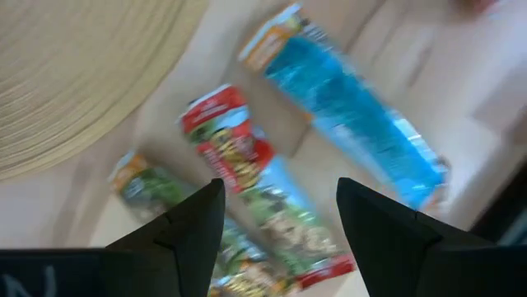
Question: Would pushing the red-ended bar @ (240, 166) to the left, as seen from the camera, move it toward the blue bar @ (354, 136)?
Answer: no

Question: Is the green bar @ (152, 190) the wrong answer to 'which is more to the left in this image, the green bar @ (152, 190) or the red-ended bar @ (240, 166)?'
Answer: no

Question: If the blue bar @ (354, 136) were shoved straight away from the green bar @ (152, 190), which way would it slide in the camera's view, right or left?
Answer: right

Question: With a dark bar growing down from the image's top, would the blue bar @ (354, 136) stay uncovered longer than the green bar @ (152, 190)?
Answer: no

